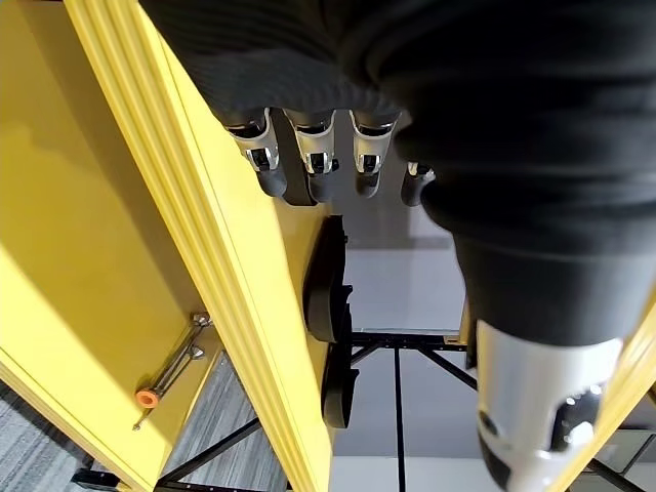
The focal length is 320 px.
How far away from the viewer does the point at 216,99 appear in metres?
0.09

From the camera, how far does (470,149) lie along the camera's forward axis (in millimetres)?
52

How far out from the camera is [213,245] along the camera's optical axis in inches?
10.95

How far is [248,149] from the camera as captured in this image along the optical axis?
143 mm

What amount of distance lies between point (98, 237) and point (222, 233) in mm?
424

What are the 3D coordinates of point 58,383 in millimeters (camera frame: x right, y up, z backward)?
(-419, -181, -489)

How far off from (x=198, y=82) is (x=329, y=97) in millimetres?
36

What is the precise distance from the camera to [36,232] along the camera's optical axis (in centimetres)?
45.8

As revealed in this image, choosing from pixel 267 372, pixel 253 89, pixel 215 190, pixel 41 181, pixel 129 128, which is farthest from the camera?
pixel 41 181

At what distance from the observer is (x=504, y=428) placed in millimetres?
69

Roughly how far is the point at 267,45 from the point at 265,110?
5.7 centimetres

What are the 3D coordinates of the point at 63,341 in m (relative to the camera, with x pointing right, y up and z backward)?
(-0.419, -0.119, -0.497)

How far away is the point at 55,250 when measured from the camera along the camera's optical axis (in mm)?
486

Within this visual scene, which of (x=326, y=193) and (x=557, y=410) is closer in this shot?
(x=557, y=410)

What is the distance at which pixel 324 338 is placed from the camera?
1.792 ft

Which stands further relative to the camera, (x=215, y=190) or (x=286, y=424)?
(x=286, y=424)

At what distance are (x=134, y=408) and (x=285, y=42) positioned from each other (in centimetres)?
76.2

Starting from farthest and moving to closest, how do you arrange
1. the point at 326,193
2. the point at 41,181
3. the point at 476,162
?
the point at 41,181, the point at 326,193, the point at 476,162

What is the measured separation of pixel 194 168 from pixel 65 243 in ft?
1.36

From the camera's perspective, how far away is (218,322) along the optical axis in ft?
1.11

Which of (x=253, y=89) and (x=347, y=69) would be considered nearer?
(x=347, y=69)

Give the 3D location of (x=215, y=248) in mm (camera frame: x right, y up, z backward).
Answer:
(-104, 14, -280)

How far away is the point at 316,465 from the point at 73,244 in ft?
1.91
